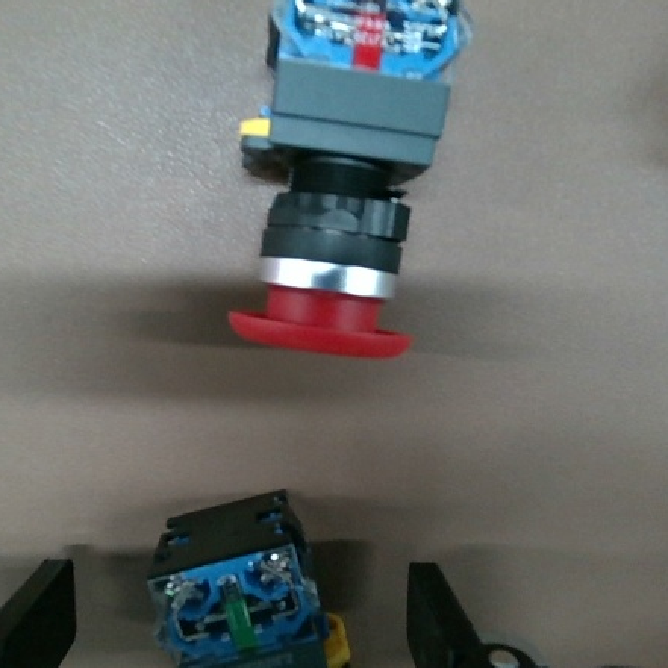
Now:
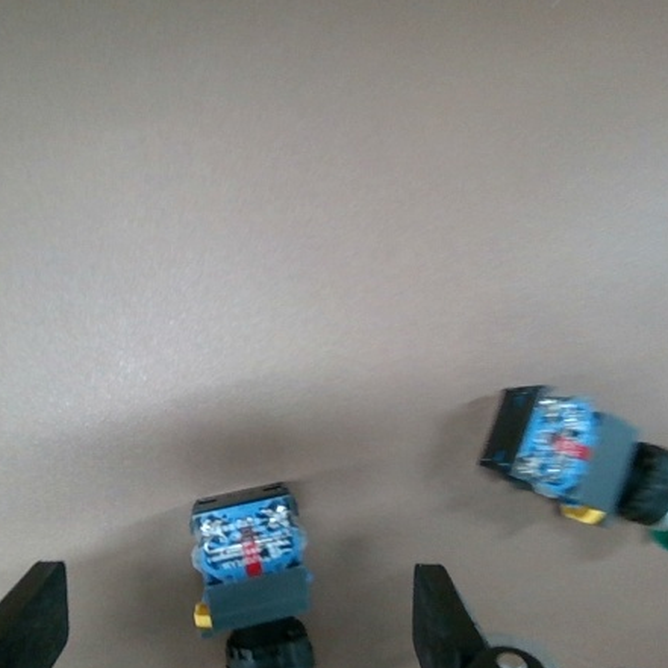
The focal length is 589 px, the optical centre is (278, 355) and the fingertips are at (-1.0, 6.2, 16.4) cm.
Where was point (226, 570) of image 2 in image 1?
[321, 43]
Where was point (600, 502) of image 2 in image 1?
out of view
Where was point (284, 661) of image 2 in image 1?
[360, 225]
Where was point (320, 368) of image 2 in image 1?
out of view
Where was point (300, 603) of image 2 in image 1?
[425, 139]
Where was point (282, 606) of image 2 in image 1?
[394, 133]
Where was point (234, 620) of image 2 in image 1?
[307, 131]
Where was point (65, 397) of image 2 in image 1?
out of view
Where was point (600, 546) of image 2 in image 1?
out of view
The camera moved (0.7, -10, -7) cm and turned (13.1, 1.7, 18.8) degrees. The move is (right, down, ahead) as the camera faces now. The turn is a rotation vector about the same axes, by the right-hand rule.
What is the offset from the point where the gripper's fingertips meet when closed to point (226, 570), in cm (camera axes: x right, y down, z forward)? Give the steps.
Same point in image 1: (321, 43)
Lens distortion: small
Corrected for the turn = (321, 43) rotated by (-13.1, -1.7, -18.8) degrees = (228, 202)
Disparity in y = 202 - 570 = -368 px
Pixels from centre = 202 - 355 = -153 px
Depth = (focal length · move down - pixels from centre · move ahead) / disparity = (589 · (-10) - (-153) · (-7)) / (-368) = (-5890 - 1071) / (-368) = -6961 / (-368) = 18.9 cm
Right of the camera = (x - centre x) · depth / focal length = (226 - 278) · 18.9 / 589 = -1.7 cm
Down from the camera = (y - centre y) · depth / focal length = (570 - 355) · 18.9 / 589 = 6.9 cm
Offset = (right, down, depth) - fingertips = (-1.7, 6.9, 18.9) - (-1.0, 6.2, 16.4) = (-0.7, 0.7, 2.5) cm
Would the fingertips close on that exact spot? no
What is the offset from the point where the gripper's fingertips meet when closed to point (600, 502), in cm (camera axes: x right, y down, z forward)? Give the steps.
Same point in image 1: out of view, so can't triangulate
Depth ≈ 20.2 cm
Right of the camera = (x - centre x) · depth / focal length = (600 - 278) · 20.2 / 589 = 11.0 cm
Down from the camera = (y - centre y) · depth / focal length = (502 - 355) · 20.2 / 589 = 5.0 cm
Offset = (right, down, depth) - fingertips = (11.0, 5.0, 20.2) - (-1.0, 6.2, 16.4) = (12.0, -1.2, 3.8) cm
Would the fingertips close on that exact spot? no
